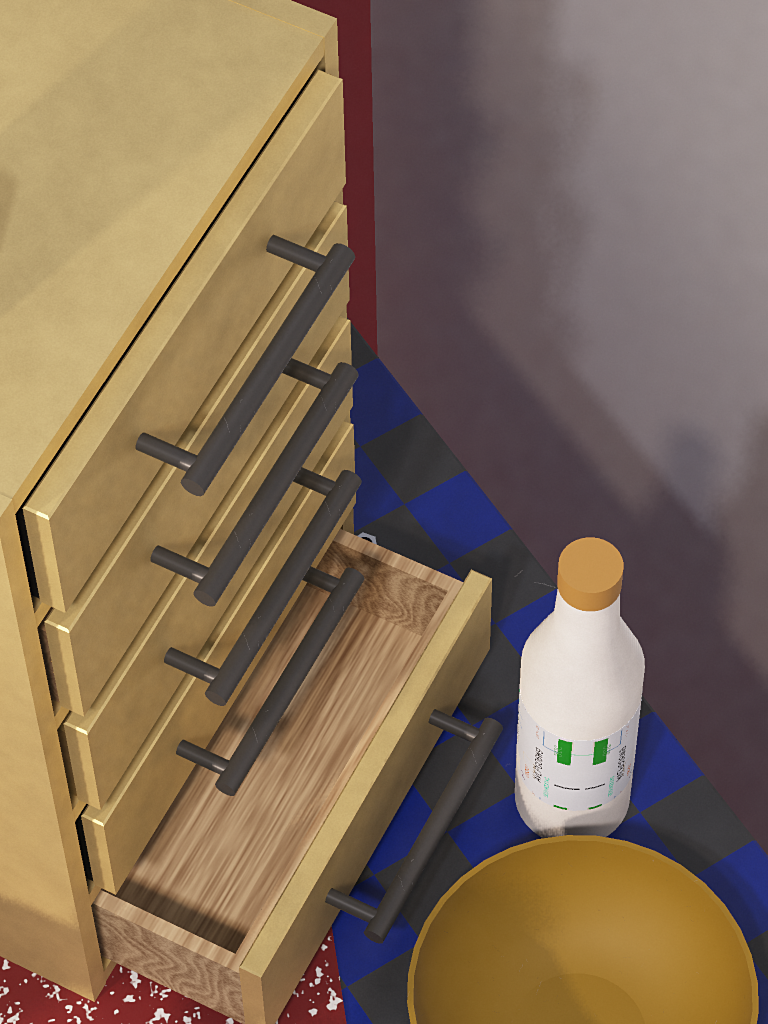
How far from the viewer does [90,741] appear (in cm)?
148.7

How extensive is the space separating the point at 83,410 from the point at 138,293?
0.06m

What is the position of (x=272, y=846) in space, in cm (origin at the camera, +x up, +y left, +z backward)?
(-17.1, 5.7, -172.7)

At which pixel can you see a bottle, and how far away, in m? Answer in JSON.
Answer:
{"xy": [579, 702], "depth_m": 1.621}

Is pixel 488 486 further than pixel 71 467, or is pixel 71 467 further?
pixel 488 486

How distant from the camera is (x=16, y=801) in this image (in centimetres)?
153.3

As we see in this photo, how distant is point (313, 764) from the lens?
5.747 feet

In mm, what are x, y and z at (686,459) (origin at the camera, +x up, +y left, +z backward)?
(35, -201, -2246)

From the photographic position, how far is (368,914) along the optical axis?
1664mm

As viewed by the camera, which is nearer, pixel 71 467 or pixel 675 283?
pixel 71 467

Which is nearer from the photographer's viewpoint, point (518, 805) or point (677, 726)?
point (518, 805)

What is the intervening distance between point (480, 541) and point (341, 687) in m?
0.12

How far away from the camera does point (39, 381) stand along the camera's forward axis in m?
1.34

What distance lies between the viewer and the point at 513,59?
2.17 metres

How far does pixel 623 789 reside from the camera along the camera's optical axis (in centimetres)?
171.6

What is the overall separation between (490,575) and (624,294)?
423 mm

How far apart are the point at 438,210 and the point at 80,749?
1004 mm

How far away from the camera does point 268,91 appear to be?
1.42 m
